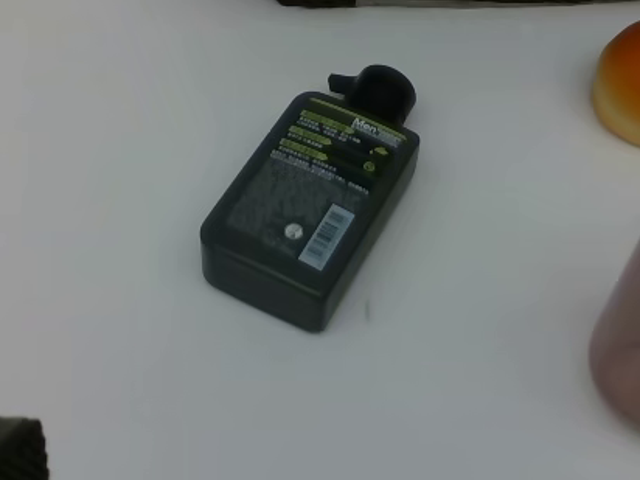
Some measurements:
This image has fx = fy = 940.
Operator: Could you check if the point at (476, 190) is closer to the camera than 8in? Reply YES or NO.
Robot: NO
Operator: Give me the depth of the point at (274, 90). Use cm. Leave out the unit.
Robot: 49.1
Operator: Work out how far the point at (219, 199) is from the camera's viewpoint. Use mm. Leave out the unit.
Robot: 407
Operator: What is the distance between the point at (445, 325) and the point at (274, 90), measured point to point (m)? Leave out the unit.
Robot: 0.158
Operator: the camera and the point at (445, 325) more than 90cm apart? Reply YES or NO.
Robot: NO
